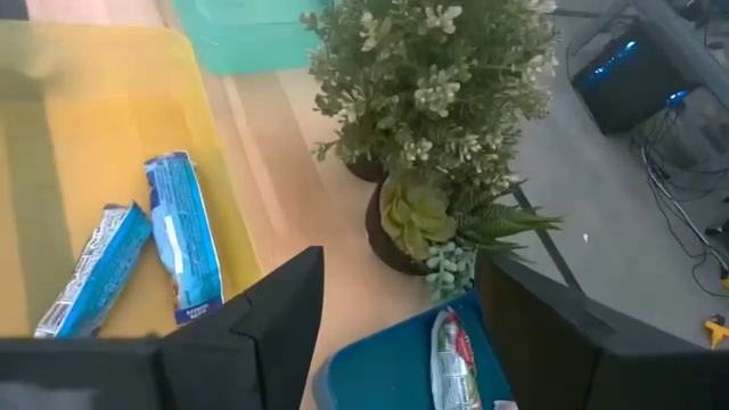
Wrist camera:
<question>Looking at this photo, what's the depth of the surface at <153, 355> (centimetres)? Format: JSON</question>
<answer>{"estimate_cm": 3.4}</answer>
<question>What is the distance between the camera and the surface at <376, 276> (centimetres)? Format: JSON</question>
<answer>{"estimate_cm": 35.7}</answer>
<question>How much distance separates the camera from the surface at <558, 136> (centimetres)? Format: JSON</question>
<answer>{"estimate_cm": 230.9}</answer>
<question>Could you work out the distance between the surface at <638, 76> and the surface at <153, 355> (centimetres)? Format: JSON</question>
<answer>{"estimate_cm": 296.6}</answer>
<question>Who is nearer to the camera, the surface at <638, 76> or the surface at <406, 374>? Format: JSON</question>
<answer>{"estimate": "surface at <406, 374>"}</answer>
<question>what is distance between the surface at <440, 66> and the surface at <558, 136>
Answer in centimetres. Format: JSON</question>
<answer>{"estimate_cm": 241.4}</answer>
